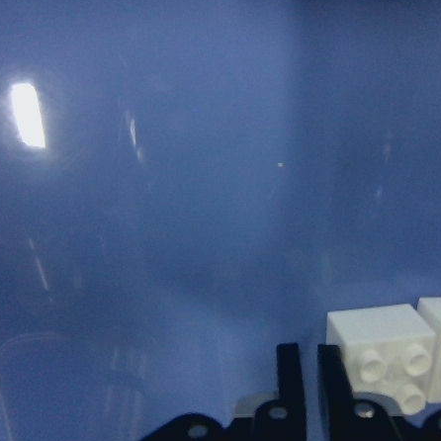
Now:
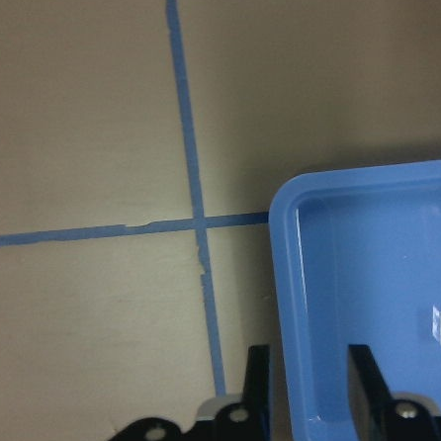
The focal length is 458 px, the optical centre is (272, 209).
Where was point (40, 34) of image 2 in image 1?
out of view
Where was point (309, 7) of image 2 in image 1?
out of view
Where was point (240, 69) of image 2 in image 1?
out of view
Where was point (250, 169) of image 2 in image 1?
out of view
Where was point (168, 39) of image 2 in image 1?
out of view
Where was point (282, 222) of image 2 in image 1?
out of view
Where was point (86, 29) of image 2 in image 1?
out of view
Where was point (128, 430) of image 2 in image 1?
on the gripper
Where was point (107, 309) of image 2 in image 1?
out of view
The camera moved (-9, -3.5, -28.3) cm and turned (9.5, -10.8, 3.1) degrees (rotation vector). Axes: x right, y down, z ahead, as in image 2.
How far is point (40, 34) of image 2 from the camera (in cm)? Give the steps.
Same point in image 1: out of view, so can't triangulate
Depth by eye ~ 38.6 cm
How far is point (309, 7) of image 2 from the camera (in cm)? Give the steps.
Same point in image 1: out of view, so can't triangulate
Depth by eye ~ 38.7 cm
